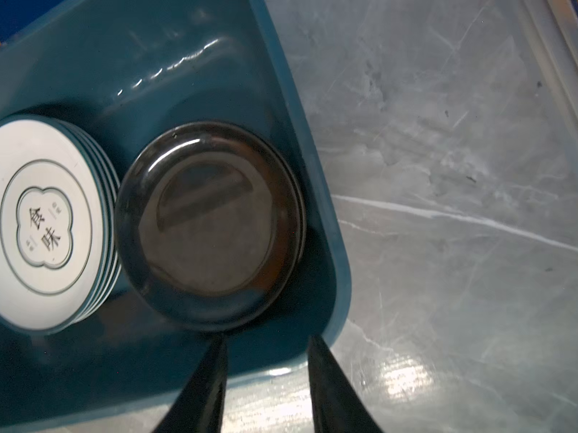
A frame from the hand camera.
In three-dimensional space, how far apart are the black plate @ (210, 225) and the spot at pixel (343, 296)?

The black plate @ (210, 225) and the spot at pixel (343, 296) sit about 0.116 meters from each other.

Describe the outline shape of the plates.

Round

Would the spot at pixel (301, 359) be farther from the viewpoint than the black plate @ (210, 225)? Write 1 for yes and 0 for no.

0

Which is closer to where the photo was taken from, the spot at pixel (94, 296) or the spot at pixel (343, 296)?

Of the spot at pixel (94, 296) and the spot at pixel (343, 296), nearest the camera position is the spot at pixel (343, 296).

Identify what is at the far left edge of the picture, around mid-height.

It is a stack of white plates with dark rims and Chinese characters printed in the middle.

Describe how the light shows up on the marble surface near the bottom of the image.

Bright, glaring reflections

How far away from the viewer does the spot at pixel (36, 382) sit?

The distance between the camera and the spot at pixel (36, 382) comes out to 0.213 meters.

